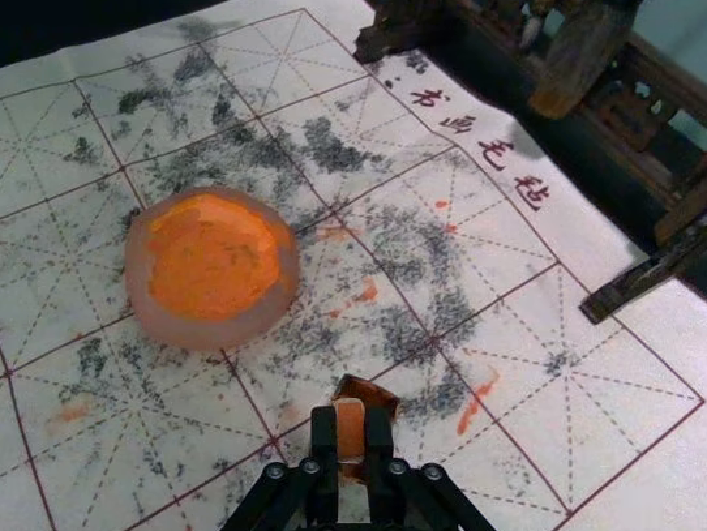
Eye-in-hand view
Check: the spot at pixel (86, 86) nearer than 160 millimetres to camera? No.
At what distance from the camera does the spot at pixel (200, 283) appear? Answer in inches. About 10.6 inches.
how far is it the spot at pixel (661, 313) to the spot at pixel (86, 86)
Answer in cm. About 40.2 centimetres.
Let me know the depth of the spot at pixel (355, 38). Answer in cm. About 41.2 centimetres.
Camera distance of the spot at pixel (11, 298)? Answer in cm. About 26.7 centimetres.
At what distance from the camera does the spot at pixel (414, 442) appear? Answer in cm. About 25.1 centimetres.
